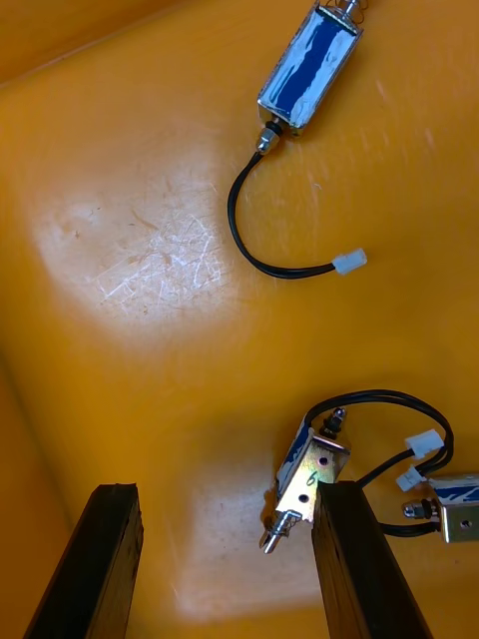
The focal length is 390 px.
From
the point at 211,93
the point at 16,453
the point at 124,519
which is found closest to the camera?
the point at 124,519

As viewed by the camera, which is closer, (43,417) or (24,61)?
(24,61)

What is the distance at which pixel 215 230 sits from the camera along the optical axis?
0.434ft

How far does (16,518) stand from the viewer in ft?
0.455

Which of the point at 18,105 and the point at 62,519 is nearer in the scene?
the point at 18,105

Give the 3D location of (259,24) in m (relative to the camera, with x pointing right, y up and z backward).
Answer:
(0.009, 0.088, -0.120)

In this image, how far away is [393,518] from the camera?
0.460 ft

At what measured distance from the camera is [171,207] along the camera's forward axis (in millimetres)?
133

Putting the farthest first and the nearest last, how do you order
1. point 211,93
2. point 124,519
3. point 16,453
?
point 16,453, point 211,93, point 124,519

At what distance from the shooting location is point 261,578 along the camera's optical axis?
153 millimetres

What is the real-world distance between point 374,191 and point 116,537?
120mm

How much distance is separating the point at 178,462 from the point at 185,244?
0.082m

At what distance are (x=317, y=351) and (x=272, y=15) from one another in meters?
0.107

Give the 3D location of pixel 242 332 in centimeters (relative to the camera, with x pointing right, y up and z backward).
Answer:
(0.5, -0.8, -13.7)

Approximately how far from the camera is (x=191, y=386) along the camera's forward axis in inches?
5.63

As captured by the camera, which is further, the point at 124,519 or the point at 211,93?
the point at 211,93

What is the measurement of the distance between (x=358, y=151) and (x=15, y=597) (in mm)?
184

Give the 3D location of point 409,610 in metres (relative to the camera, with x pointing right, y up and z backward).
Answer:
(0.032, -0.054, -0.070)

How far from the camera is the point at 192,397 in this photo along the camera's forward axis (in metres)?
0.144

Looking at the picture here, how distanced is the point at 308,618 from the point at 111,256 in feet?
0.523

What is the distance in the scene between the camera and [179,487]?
0.495ft

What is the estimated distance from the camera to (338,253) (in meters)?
0.128

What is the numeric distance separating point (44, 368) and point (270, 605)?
0.425 feet
